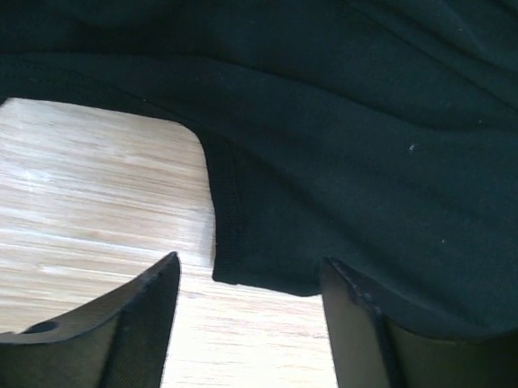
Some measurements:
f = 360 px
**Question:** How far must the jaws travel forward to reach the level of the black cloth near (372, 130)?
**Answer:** 7 centimeters

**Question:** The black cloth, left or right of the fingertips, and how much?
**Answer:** right by 6 centimeters

